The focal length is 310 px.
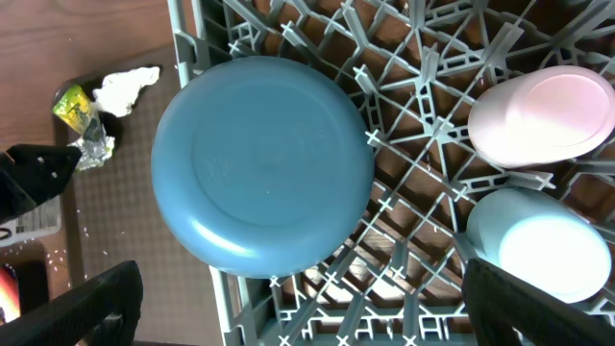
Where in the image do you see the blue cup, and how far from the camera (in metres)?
(528, 245), 0.197 metres

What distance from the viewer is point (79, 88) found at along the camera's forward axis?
0.441 metres

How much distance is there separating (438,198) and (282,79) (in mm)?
184

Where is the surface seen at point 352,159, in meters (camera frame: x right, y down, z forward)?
(0.039, -0.010, 0.253)

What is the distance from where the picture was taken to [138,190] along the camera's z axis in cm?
43.7

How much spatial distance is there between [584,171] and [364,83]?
19.4cm

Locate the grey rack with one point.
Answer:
[187,29]

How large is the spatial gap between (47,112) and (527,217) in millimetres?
650

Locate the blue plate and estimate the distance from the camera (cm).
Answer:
[264, 163], 24.5 cm

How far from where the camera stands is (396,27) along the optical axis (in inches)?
12.43

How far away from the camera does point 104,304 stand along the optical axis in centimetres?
7.3

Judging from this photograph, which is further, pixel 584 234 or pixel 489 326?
pixel 584 234

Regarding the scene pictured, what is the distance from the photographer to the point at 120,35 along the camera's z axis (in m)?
0.444

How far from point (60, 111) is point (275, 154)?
38.0 centimetres

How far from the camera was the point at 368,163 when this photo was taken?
0.262m

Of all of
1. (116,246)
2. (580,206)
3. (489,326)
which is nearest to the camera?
(489,326)

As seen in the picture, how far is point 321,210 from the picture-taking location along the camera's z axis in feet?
0.798

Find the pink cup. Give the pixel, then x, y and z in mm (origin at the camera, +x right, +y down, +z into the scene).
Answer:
[538, 115], at (145, -34, 192)

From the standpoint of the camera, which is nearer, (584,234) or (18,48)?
(584,234)

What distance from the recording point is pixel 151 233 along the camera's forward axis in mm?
431

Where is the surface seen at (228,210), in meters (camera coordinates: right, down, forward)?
(-0.058, 0.030, 0.239)
